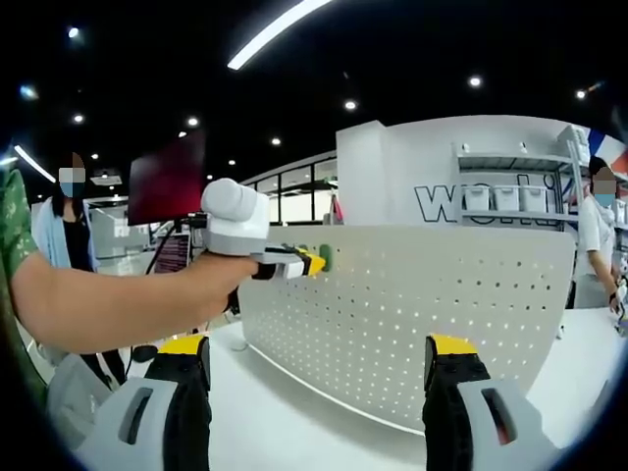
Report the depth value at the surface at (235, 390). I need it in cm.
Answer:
Roughly 37.3 cm.
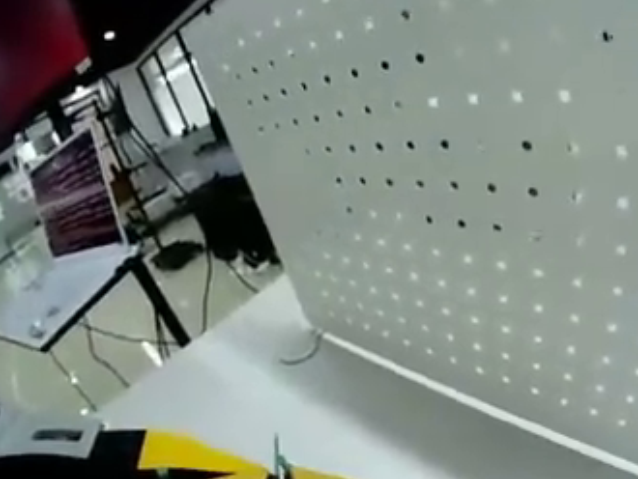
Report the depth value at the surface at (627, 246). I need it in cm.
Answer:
Roughly 16.5 cm.
